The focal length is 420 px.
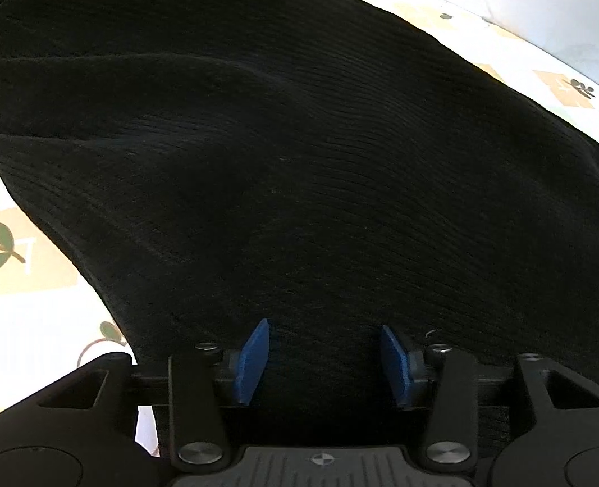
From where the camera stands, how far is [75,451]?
2.21 inches

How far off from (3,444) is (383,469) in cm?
6.5

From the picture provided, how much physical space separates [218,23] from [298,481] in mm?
205

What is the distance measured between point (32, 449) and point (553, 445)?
87mm

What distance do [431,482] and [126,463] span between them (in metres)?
0.046

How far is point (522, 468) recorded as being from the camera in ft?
0.163

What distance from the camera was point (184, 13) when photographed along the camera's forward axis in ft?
0.631

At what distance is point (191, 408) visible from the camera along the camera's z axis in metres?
0.074

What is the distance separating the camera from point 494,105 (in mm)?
200

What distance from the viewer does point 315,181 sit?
0.532ft

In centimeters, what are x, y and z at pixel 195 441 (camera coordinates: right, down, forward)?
(-1.8, 3.4, 6.4)

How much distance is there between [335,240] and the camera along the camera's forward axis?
0.503 feet

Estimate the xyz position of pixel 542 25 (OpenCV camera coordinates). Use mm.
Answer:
(241, -218, 325)

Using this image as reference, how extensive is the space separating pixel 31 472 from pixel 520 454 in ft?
0.257

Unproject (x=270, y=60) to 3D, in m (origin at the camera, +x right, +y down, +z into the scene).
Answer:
(-0.015, -0.088, 0.188)

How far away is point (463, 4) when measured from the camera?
0.356 m

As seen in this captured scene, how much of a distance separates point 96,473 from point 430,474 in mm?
51

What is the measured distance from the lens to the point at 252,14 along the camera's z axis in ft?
0.628
